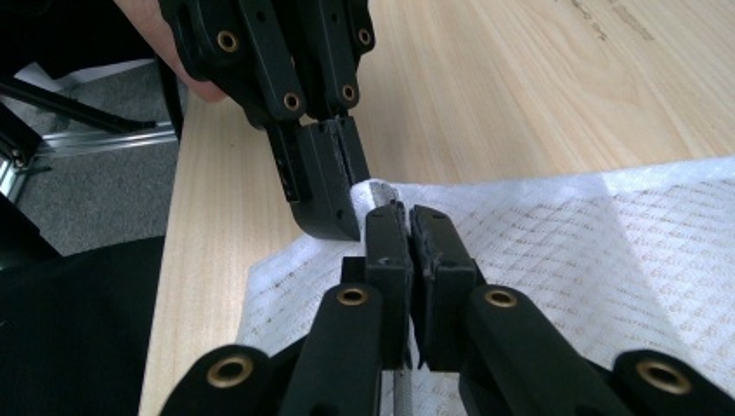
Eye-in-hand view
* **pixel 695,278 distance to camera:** 15.2cm
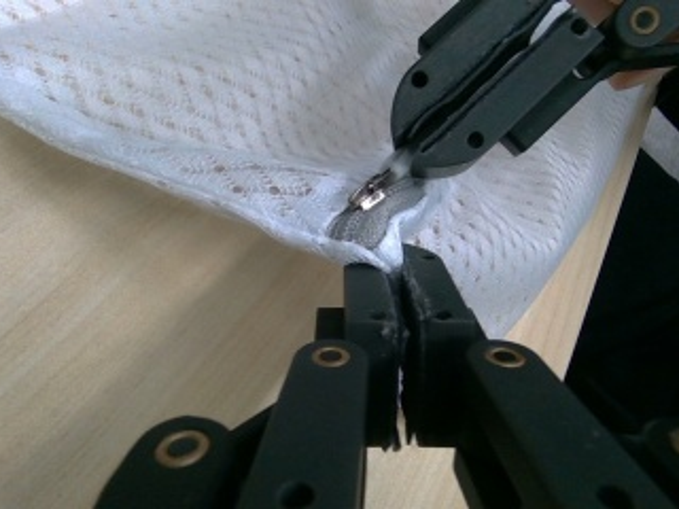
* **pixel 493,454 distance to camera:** 6.4cm
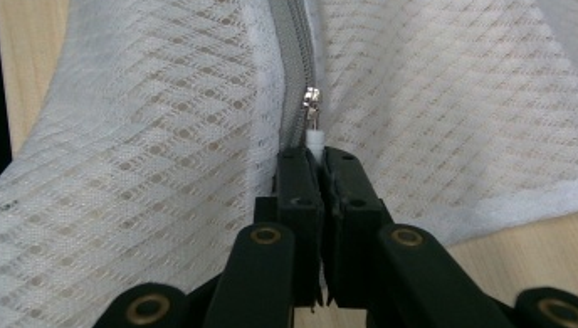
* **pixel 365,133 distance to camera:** 13.9cm
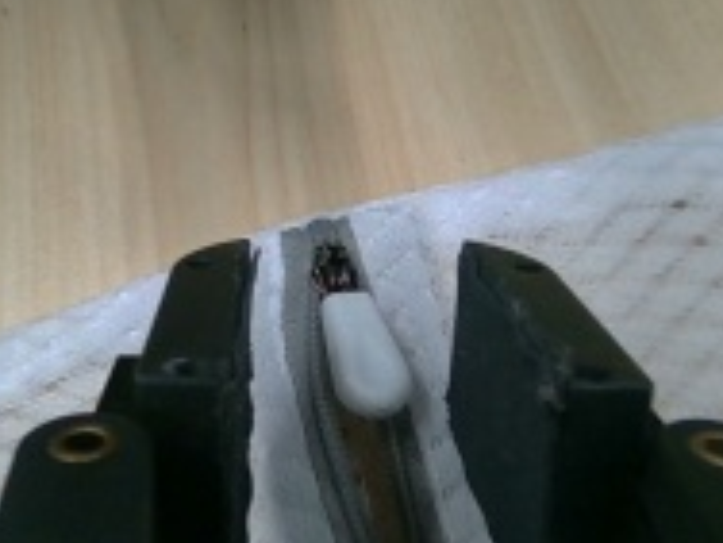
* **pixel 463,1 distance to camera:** 16.7cm
